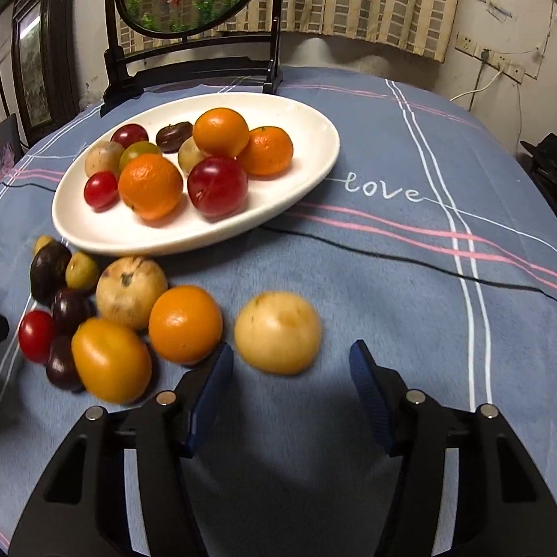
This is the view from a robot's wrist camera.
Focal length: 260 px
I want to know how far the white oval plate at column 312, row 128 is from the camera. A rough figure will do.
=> 21 centimetres
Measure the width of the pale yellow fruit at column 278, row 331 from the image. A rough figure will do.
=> 4 centimetres
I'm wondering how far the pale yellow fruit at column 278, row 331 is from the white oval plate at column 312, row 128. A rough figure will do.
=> 20 centimetres
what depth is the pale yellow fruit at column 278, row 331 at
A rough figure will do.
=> 10 centimetres
